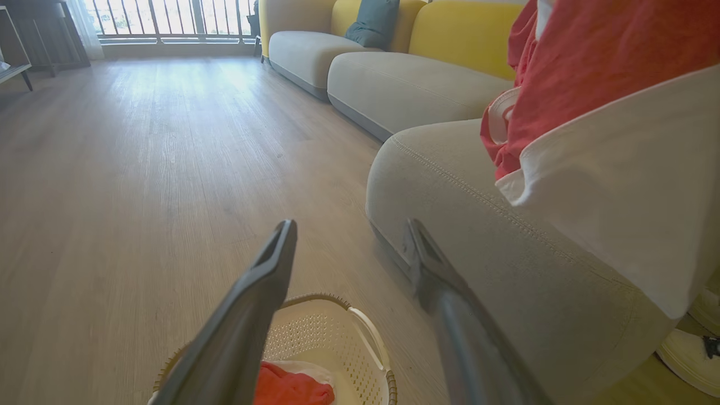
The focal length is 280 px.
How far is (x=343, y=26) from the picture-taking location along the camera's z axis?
2360 millimetres

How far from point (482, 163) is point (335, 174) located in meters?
0.715

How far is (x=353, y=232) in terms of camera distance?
85.5cm

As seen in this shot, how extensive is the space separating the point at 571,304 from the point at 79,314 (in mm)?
902

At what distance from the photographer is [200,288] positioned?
64.2 centimetres

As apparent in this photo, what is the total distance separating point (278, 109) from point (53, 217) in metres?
1.178

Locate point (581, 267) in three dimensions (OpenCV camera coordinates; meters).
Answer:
(0.280, 0.091, 0.335)

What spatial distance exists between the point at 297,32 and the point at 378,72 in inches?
54.65

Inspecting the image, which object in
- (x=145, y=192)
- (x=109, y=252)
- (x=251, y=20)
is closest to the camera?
(x=109, y=252)

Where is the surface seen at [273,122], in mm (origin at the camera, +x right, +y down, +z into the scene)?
(-469, -397, 1526)

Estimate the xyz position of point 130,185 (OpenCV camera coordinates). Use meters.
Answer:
(-0.788, -0.030, 0.938)

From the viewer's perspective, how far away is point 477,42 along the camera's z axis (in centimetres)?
141.0

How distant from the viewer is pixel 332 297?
477 millimetres

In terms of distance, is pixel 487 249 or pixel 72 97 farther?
pixel 72 97

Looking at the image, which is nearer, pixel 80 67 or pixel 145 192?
pixel 145 192

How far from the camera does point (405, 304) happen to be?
0.662 meters

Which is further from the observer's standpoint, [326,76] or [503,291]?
[326,76]

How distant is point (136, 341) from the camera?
530 mm

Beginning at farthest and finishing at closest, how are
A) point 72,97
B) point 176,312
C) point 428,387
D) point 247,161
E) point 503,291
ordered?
1. point 72,97
2. point 247,161
3. point 176,312
4. point 428,387
5. point 503,291

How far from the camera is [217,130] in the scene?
1.369 m

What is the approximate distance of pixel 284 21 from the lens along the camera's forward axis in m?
2.419

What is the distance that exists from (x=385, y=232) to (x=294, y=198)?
1.371ft

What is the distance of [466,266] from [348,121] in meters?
1.348
